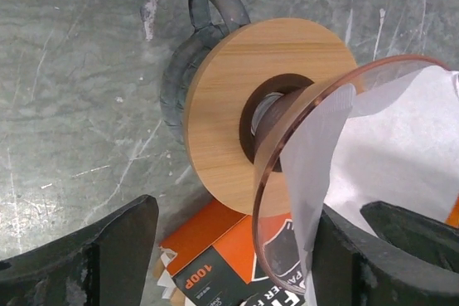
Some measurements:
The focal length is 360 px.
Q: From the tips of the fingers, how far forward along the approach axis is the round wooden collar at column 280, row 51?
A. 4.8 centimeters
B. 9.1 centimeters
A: B
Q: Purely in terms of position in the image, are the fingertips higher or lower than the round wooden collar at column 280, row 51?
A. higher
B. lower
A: B
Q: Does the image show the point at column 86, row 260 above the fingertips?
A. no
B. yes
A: A
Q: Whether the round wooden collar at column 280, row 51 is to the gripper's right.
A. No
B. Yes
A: B
